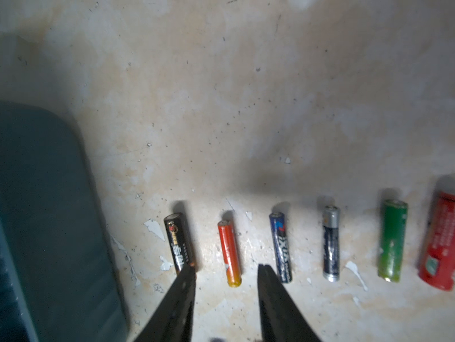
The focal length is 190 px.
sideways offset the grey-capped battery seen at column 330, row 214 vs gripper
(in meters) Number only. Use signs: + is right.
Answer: 0.061
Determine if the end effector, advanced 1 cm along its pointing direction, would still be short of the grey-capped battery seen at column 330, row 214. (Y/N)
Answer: Y
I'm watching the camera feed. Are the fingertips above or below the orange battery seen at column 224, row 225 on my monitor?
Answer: below
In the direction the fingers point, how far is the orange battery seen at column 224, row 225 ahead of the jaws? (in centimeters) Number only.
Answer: 3.8
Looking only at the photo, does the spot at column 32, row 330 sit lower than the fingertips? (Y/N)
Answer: Y
